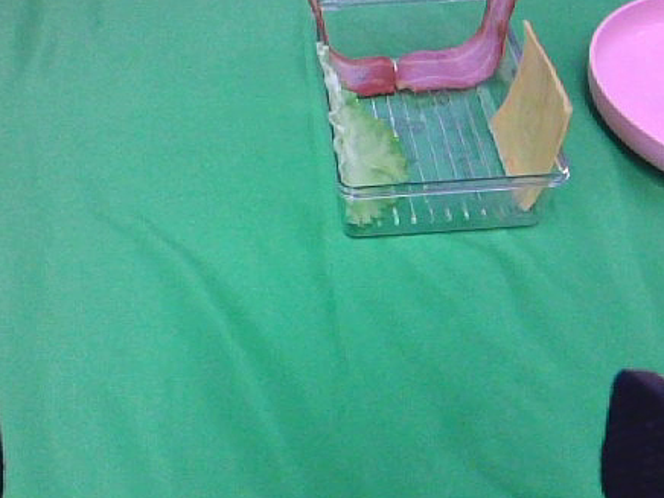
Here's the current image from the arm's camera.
I want to know how far the surface at column 34, row 477 is from the camera. Answer in inches. Roughly is fine.

14

I want to know how far the surface at column 658, row 355 is from the camera. Answer in inches. Roughly is fine.

16

What is the direct line distance between the surface at column 81, row 136 and the surface at column 15, row 317 (inches)? Roughly is fine.

6

Please tell me the depth of the surface at column 407, row 245 as seen from the camera. Answer in inches. Roughly is fine.

18

distance the surface at column 163, row 189 and the surface at column 66, row 121
Answer in inches. Roughly is fine.

4

Is the surface at column 66, row 121 nearer the camera than the surface at column 15, row 317 is?

no

need distance the surface at column 34, row 477 to the surface at column 658, row 355
Answer in inches. Roughly is fine.

13

